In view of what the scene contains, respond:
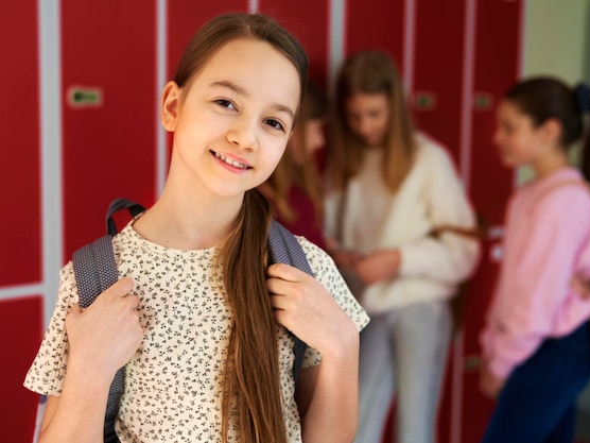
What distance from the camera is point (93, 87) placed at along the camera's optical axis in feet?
6.91

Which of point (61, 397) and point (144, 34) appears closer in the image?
point (61, 397)

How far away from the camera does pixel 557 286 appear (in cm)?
252

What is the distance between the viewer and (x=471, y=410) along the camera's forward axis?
352 cm

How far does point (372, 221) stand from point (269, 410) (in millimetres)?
1619

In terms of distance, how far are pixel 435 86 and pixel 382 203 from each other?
0.70m

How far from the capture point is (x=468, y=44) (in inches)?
128

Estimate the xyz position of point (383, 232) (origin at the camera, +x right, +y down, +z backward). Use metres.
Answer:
(0.30, 0.04, -2.68)

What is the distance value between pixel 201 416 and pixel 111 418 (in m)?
0.13

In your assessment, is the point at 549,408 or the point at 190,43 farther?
the point at 549,408

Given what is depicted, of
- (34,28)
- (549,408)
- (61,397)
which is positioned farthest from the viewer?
(549,408)

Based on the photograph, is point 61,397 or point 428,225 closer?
point 61,397

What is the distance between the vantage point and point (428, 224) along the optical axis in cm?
271

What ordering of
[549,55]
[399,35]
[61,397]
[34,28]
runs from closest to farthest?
[61,397] → [34,28] → [399,35] → [549,55]

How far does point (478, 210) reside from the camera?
3444mm

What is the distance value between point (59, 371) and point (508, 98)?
2.12 meters

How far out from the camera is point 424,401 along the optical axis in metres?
2.71

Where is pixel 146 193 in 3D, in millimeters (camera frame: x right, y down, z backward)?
(-432, -81, -2266)

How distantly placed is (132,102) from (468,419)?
2.18 m

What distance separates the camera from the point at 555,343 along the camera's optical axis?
258 centimetres

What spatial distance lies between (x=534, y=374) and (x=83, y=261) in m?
1.84

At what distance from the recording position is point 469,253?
2778mm

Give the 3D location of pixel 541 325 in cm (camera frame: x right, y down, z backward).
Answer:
(79, 33, -252)
